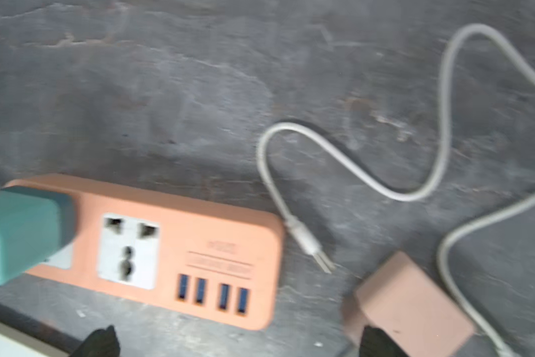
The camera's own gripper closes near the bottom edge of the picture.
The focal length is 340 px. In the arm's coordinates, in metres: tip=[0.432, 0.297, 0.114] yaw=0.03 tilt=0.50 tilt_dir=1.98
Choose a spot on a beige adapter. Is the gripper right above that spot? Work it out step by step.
Beige adapter: pixel (180, 253)
Spot straight below the gripper: (270, 267)
Error right in the image ≈ -0.046 m
Error up in the image ≈ 0.003 m
Image right, in the arm's axes = (cos(yaw), sin(yaw)) = (cos(0.03), sin(0.03)) = (1.000, 0.030)
Image up, in the arm's axes = (-sin(yaw), cos(yaw)) = (-0.030, 1.000)
Move = error right × image right + error up × image up = -0.046 × (1.000, 0.030) + 0.003 × (-0.030, 1.000) = (-0.046, 0.002) m
New position = tip + move = (0.432, 0.297) + (-0.046, 0.002) = (0.386, 0.299) m
Distance to move = √((-0.046)² + 0.002²) = 0.046 m
Lined up (within 0.02 m)? 0.046 ≥ 0.02, so no
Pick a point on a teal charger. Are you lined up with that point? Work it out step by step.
Teal charger: pixel (7, 228)
Spot straight below the gripper: (270, 267)
Error right in the image ≈ -0.105 m
Error up in the image ≈ 0.020 m
Image right, in the arm's axes = (cos(yaw), sin(yaw)) = (cos(0.03), sin(0.03)) = (1.000, 0.030)
Image up, in the arm's axes = (-sin(yaw), cos(yaw)) = (-0.030, 1.000)
Move = error right × image right + error up × image up = -0.105 × (1.000, 0.030) + 0.020 × (-0.030, 1.000) = (-0.106, 0.017) m
New position = tip + move = (0.432, 0.297) + (-0.106, 0.017) = (0.326, 0.314) m
Distance to move = √((-0.106)² + 0.017²) = 0.107 m
Lined up (within 0.02 m)? 0.107 ≥ 0.02, so no
